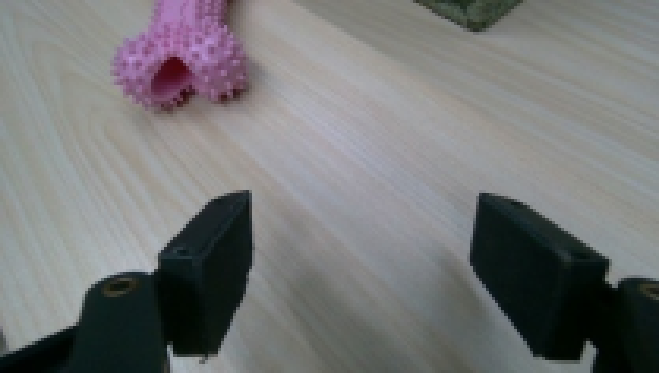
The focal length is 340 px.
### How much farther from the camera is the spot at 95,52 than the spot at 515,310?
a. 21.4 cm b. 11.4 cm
b

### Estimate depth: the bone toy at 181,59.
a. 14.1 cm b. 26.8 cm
a

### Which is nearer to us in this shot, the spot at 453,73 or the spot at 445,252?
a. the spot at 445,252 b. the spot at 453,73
a

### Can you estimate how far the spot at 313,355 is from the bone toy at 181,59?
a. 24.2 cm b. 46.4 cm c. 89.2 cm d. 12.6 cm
d

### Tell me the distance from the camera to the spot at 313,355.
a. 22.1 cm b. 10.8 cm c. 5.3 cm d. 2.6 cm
b

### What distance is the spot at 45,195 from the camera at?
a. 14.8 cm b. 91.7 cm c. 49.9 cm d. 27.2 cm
a

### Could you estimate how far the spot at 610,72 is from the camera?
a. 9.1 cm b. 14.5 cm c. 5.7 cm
b

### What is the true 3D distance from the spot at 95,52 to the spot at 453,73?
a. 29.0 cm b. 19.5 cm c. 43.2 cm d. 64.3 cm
b

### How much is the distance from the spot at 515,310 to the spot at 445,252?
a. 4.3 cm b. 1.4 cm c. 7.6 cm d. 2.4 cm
a

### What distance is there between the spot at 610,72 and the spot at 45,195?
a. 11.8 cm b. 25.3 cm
b

